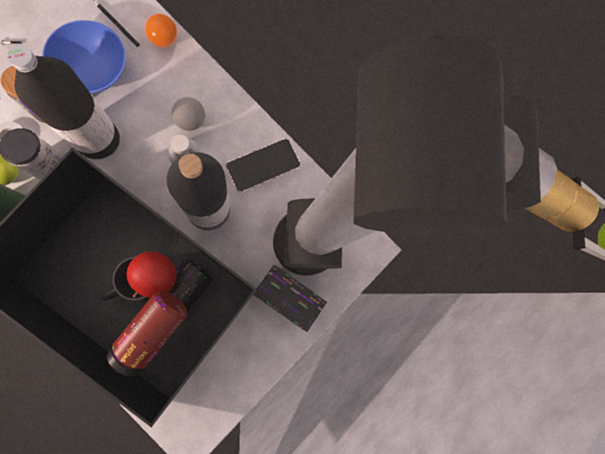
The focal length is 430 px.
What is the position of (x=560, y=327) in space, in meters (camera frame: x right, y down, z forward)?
(0.328, 0.127, 0.547)

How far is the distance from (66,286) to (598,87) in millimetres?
2263

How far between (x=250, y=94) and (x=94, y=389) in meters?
1.234

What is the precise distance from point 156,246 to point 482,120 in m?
0.718

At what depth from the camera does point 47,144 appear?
2.552ft

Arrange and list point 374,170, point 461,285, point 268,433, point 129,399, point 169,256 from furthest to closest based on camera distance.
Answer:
point 461,285 > point 268,433 > point 169,256 > point 129,399 > point 374,170

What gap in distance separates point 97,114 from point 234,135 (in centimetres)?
27.2

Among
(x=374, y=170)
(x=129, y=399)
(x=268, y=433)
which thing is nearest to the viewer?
(x=374, y=170)

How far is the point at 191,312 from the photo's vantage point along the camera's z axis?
0.846 metres

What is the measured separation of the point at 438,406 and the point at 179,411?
48.1 centimetres

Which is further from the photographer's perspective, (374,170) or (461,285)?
(461,285)

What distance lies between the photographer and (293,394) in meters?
1.265

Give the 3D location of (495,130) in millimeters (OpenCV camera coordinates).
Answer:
(126, -63, 280)

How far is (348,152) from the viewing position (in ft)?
5.753

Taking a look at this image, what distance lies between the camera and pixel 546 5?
199.7 centimetres

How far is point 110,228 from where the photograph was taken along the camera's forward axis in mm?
850

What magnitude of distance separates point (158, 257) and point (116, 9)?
583 millimetres

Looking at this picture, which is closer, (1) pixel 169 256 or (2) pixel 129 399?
(2) pixel 129 399

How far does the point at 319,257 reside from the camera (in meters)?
0.734

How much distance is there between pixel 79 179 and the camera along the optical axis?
78.3cm

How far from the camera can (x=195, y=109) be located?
0.850 meters

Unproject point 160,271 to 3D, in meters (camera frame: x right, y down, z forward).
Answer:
(-0.230, 0.072, 0.698)
